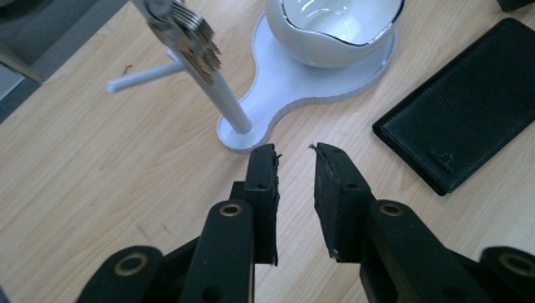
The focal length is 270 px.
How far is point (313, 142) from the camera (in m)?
0.298
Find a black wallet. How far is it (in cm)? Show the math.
Position in the image: (461, 116)
Endpoints: (442, 68), (505, 143)
Size in pixels = sqrt((505 - 442)^2 + (143 - 68)^2) = 98 px
Real size: about 9.3 cm
Distance from the camera = focal length * real size / size in pixels = 270 * 9.3 / 98 = 25.6 cm
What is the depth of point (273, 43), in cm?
33.4
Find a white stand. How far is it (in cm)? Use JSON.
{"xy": [290, 85], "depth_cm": 31.0}
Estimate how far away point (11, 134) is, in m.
0.374
